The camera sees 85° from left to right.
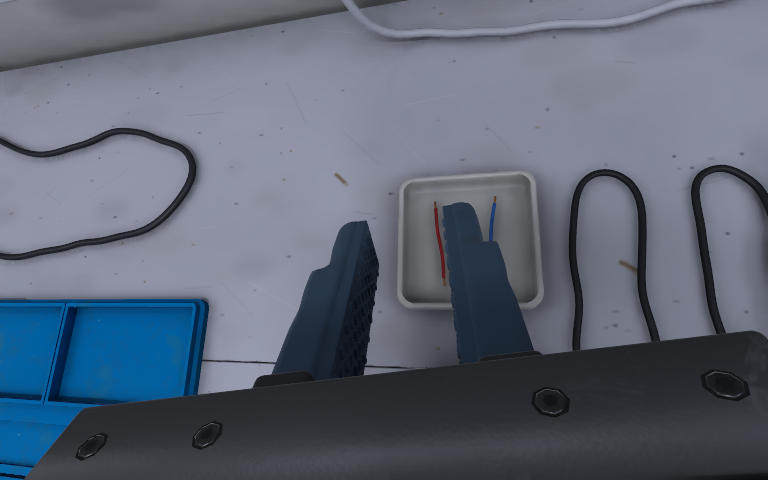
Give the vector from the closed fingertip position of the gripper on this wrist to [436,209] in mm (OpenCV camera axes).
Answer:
(19, -15, 72)

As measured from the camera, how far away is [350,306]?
11.0 centimetres

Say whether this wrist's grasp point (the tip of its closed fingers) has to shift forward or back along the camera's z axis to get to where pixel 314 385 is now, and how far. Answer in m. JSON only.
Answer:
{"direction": "back", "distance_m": 0.085}

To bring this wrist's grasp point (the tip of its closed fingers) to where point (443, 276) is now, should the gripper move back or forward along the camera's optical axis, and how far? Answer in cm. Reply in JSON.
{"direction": "forward", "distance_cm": 6.1}

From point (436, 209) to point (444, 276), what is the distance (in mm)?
37

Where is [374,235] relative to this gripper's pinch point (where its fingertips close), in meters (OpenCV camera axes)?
(-0.015, -0.001, 0.082)

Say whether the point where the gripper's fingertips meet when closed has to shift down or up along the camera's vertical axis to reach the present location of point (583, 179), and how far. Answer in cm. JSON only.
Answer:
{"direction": "up", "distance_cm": 2.9}

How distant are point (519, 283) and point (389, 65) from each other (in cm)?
15.6

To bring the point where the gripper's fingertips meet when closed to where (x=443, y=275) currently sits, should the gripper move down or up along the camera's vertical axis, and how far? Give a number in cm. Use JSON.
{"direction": "down", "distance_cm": 1.9}

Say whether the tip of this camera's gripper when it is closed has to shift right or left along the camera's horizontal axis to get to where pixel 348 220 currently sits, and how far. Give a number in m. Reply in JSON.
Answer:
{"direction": "left", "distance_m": 0.030}

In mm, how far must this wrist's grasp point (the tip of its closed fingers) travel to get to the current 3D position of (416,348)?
83

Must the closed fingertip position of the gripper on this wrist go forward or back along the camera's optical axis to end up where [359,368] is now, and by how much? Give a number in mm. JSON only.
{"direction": "back", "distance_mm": 44}

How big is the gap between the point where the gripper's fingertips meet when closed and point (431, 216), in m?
0.077

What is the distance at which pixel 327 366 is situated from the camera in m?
0.090

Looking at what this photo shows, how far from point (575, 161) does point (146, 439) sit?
0.218 m

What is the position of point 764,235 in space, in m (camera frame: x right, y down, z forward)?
(0.172, -0.002, 0.189)

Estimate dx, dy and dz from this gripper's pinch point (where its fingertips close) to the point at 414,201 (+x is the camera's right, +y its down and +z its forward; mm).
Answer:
(8, -20, 79)

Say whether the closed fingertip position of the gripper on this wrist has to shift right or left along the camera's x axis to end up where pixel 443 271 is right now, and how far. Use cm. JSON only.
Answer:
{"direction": "right", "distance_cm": 2.1}

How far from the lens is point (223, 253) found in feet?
0.839

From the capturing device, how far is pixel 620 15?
234mm
